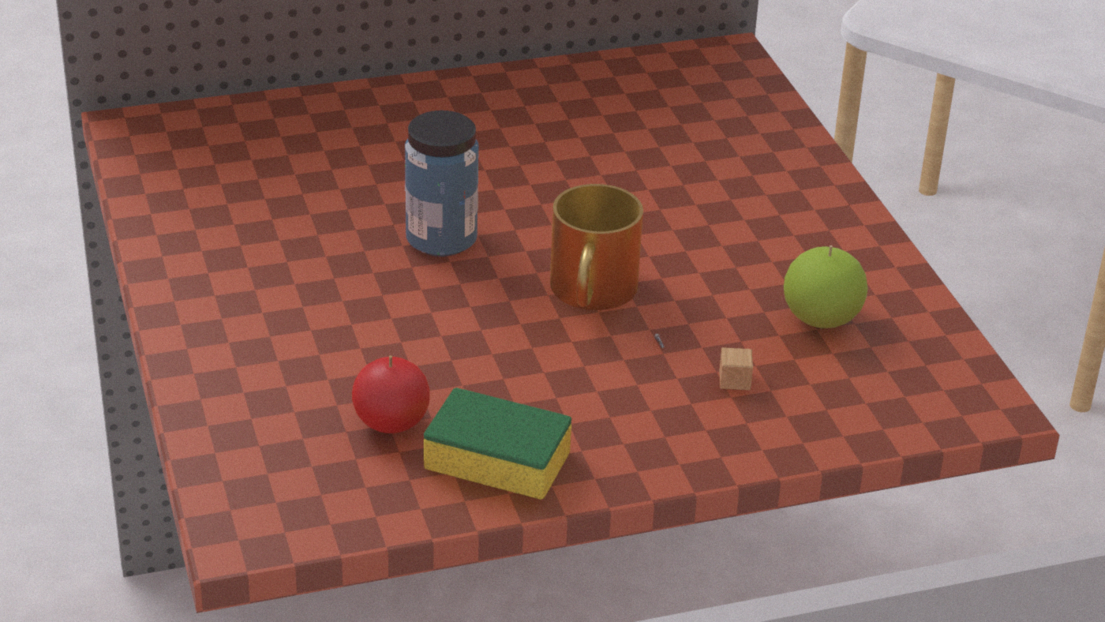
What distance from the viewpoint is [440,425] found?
1.704 meters

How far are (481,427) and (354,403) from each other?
4.32 inches

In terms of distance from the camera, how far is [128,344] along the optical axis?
7.687 feet

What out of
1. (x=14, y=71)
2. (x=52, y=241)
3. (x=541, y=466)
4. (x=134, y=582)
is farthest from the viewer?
(x=14, y=71)

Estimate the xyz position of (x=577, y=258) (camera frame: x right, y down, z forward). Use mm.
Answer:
(22, -46, 1872)

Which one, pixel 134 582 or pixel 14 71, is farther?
pixel 14 71

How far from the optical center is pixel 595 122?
2.159m

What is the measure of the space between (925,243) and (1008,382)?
1348 mm

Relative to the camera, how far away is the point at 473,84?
221.3 cm

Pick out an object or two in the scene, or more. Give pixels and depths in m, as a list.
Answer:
- jar [441,183]: 1.905 m
- cube [736,369]: 1.800 m

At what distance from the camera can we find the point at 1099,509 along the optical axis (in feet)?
8.828

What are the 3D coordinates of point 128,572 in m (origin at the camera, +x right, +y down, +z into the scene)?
(-0.501, 0.309, 2.531)

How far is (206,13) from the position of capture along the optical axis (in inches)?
84.23

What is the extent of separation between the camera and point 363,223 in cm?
199.8

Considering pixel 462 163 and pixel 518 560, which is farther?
pixel 518 560

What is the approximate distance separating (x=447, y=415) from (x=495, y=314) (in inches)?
7.72

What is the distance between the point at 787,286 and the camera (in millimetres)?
1870

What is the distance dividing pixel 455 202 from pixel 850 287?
35.9 centimetres
